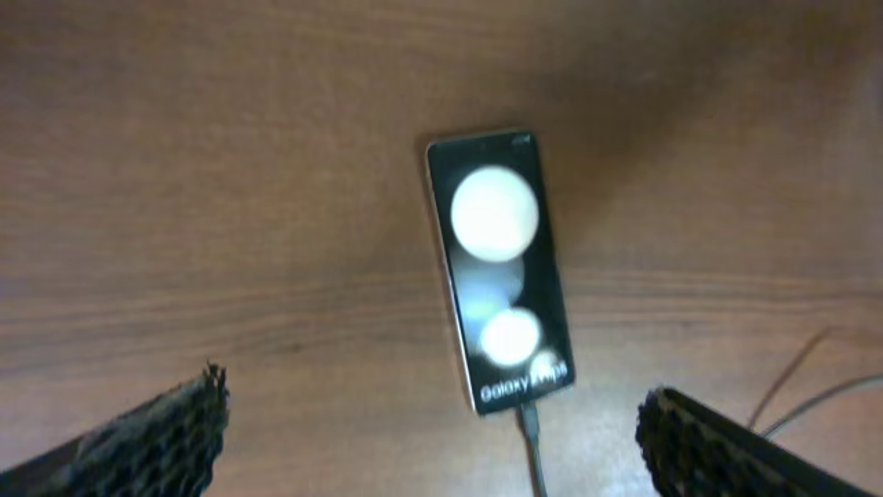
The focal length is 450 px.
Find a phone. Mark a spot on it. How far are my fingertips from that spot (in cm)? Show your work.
Where the fingertips would meet: at (437, 408), depth ≈ 9.5 cm
Phone: at (486, 177), depth ≈ 25.9 cm
Ahead = object depth - fingertip depth = 25.9 - 9.5 = 16.4 cm
Right of the fingertips ≈ 2.7 cm
Down from the fingertips ≈ -7.5 cm
Straight-line distance = √(ahead² + right² + down²) = √(16.4² + 2.7² + (-7.5)²) = 18.2 cm
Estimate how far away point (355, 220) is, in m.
0.24
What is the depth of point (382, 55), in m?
0.25
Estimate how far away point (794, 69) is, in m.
0.35
